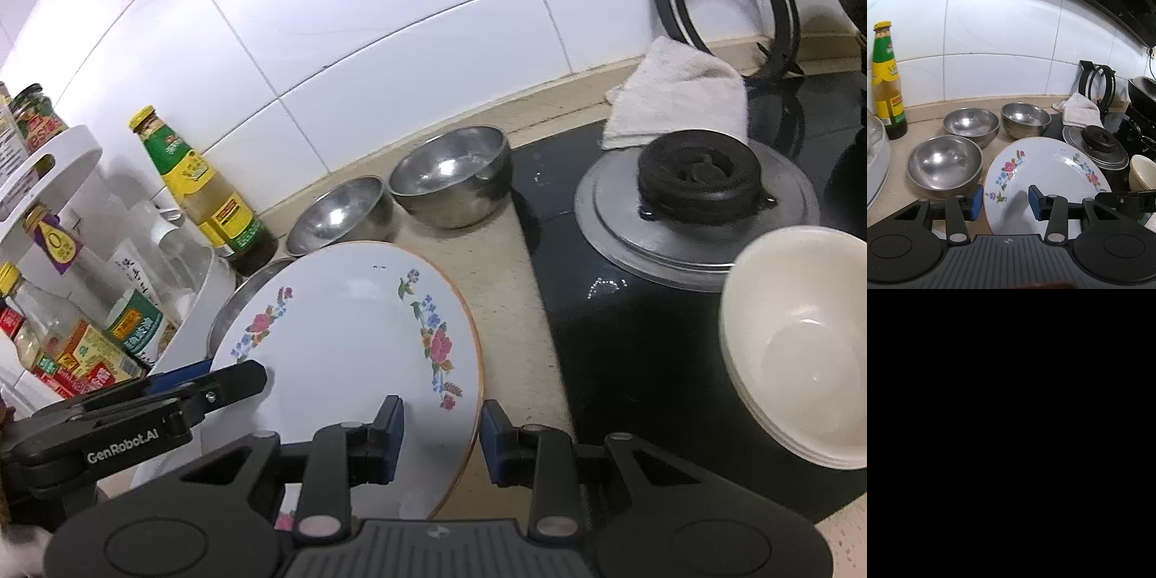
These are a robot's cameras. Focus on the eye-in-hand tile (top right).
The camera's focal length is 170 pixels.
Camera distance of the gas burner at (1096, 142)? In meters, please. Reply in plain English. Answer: The depth of the gas burner at (1096, 142) is 0.36 meters.
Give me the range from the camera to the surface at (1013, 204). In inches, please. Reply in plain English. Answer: Measured from the camera, the surface at (1013, 204) is 6 inches away.
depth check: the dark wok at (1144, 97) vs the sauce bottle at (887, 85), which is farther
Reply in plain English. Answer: Between the sauce bottle at (887, 85) and the dark wok at (1144, 97), the one that lies farther from the camera is the dark wok.
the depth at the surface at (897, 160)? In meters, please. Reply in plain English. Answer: Looking through the camera, the surface at (897, 160) is about 0.28 meters away.
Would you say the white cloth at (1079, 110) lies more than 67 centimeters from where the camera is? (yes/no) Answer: No.
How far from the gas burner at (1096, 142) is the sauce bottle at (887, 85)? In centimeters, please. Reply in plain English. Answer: The sauce bottle at (887, 85) and the gas burner at (1096, 142) sit about 48 centimeters from each other.
